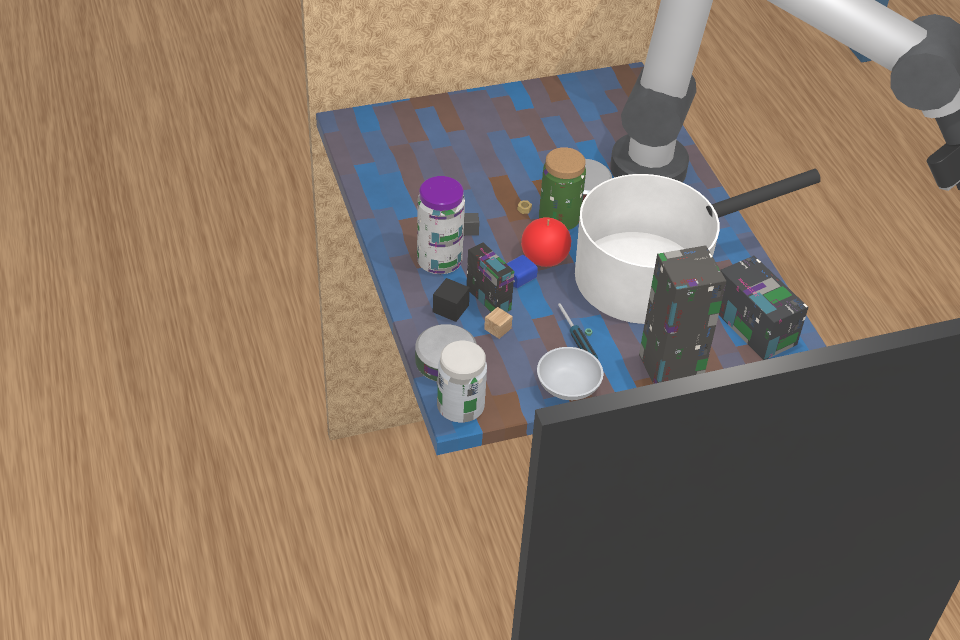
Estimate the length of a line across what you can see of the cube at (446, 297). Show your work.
Physical size ≈ 5.2 cm
Endpoints: (434, 292), (467, 306)
Size in pixels = √((467 − 434)² + (306 − 292)²) = 36 px
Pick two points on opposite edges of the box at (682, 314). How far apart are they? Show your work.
Physical size ≈ 9.5 cm
Endpoints: (647, 308), (716, 321)
Size in pixels = √((716 − 647)² + (321 − 308)²) = 70 px
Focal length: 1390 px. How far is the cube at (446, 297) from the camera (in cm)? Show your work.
Distance from the camera = focal length × physical size ÷ size in pixels = 1390 × 5.2 ÷ 36 = 200.8 cm
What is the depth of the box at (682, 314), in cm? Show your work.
Distance from the camera = focal length × physical size ÷ size in pixels = 1390 × 9.5 ÷ 70 = 188.6 cm
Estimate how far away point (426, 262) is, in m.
2.036
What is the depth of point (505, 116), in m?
2.320
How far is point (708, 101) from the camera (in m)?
3.795
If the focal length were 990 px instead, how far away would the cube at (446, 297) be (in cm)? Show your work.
Distance from the camera = focal length × physical size ÷ size in pixels = 990 × 5.2 ÷ 36 = 143.0 cm
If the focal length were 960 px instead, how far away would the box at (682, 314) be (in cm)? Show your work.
Distance from the camera = focal length × physical size ÷ size in pixels = 960 × 9.5 ÷ 70 = 130.3 cm
